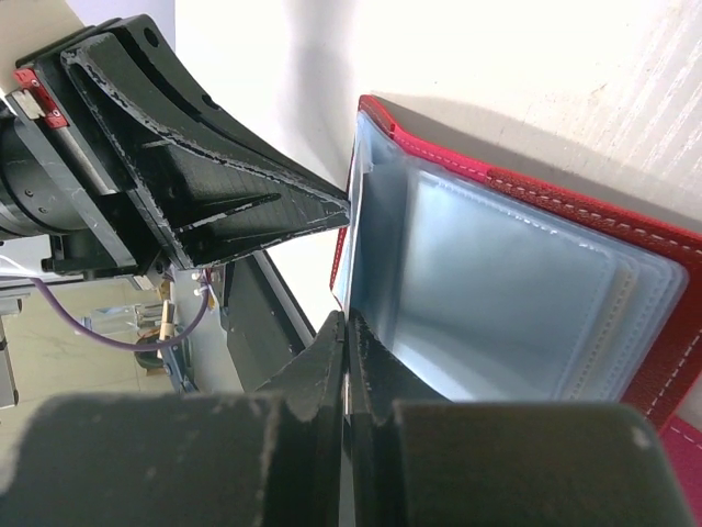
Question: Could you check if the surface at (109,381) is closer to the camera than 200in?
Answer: yes

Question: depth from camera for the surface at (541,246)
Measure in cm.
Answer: about 11.2cm

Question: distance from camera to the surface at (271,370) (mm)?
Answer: about 344mm

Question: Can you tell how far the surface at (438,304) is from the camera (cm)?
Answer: about 14.9cm

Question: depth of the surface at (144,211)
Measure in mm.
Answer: about 188mm

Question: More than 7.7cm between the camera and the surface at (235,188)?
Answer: yes

